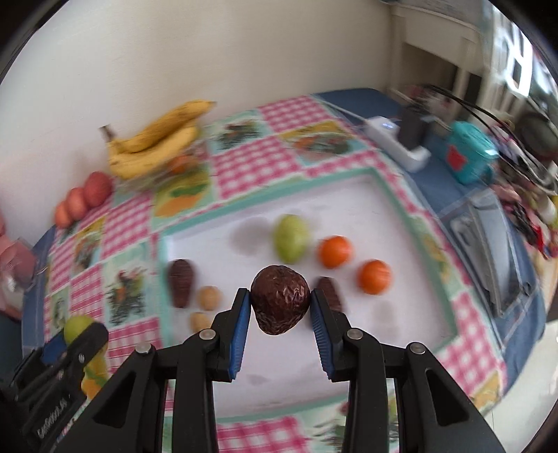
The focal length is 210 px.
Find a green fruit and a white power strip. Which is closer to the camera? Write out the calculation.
Green fruit: at (291, 235), depth ≈ 21.0 cm
White power strip: at (382, 131), depth ≈ 28.8 cm
Comparison: 21.0 < 28.8
Closer: green fruit
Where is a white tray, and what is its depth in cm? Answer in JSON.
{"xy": [227, 249], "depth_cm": 25.2}
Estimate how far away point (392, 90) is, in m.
0.416
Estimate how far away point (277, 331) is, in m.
0.113
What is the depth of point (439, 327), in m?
0.170
